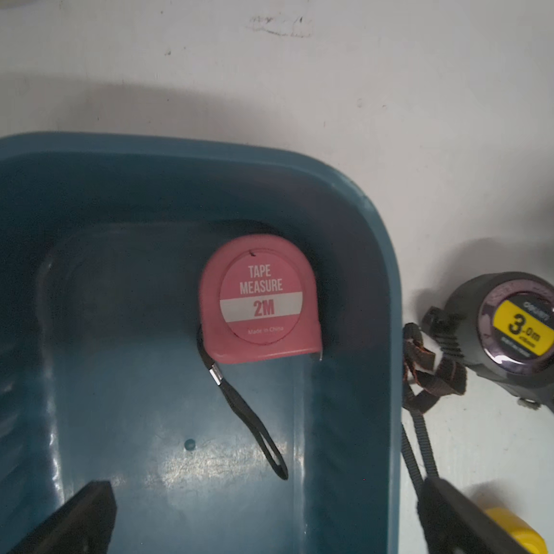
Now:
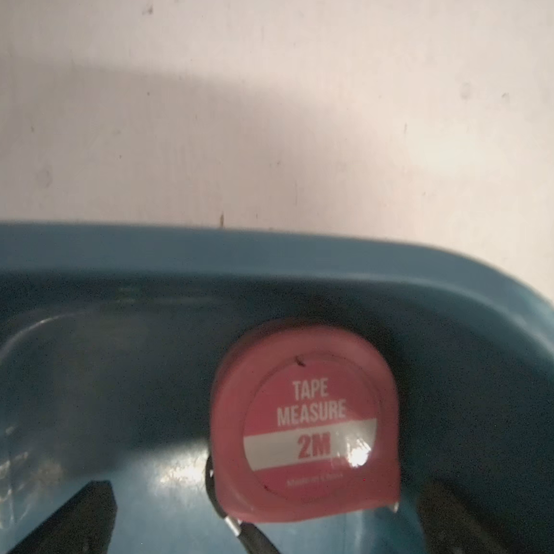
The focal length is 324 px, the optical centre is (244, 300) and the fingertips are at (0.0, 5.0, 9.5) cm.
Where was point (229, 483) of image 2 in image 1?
[211, 334]
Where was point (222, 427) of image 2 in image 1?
[206, 294]
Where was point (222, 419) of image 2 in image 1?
[206, 289]
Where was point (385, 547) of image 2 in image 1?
[319, 398]
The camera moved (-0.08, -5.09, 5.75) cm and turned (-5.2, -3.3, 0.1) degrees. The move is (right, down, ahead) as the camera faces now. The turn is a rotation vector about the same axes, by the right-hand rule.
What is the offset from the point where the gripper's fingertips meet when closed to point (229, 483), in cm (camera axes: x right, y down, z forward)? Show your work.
In image 1: (211, 334)
Lens distortion: small
Corrected for the turn = (211, 334) rotated by (5.2, 3.3, -0.1) degrees = (230, 304)
Parallax in y = 304 - 483 = -179 px
Pixels from centre = 304 - 300 = 4 px
Depth = (focal length × move down - pixels from centre × move ahead) / parallax = (324 × (-5.09) - 4 × 5.75) / (-179) = (-1649.16 - 23) / (-179) = -1672.16 / (-179) = 9.3 cm
Right of the camera ≈ -0.5 cm
Down from the camera ≈ 4.9 cm
From the fingertips = (right, down, depth) - fingertips = (-0.5, 4.9, 9.3) - (0.0, 5.0, 9.5) = (-0.5, -0.1, -0.2) cm
If I closed now, would that point be between the fingertips? yes
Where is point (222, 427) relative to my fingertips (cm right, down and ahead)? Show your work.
In image 1: (206, 294)
Lens distortion: small
Corrected for the turn = (206, 294) rotated by (5.2, 3.3, -0.1) degrees = (225, 265)
Parallax in y = 265 - 427 = -162 px
Pixels from centre = 265 - 300 = -35 px
Depth = (focal length × move down - pixels from centre × move ahead) / parallax = (324 × (-5.09) - (-35) × 5.75) / (-162) = (-1649.16 - (-201.25)) / (-162) = -1447.91 / (-162) = 8.9 cm
Right of the camera ≈ -0.6 cm
Down from the camera ≈ 3.3 cm
From the fingertips = (right, down, depth) - fingertips = (-0.6, 3.3, 8.9) - (0.0, 5.0, 9.5) = (-0.6, -1.7, -0.6) cm
If I closed now, would that point be between the fingertips? no
